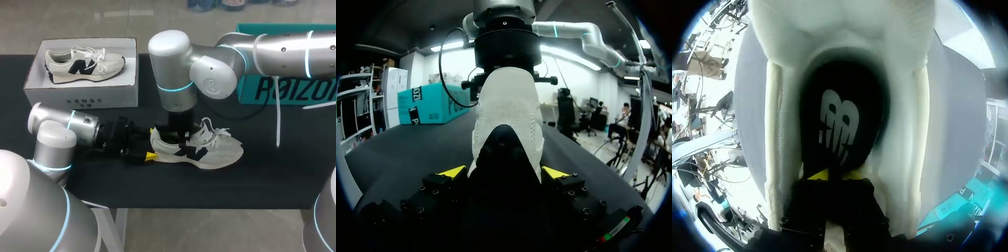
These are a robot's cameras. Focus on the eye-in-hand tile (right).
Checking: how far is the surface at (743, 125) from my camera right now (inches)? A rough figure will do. 5in
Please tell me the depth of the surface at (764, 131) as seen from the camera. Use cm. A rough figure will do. 13cm
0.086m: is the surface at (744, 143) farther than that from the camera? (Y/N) Y
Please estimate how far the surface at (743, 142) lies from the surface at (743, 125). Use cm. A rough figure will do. 3cm
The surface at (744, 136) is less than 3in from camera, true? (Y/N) N
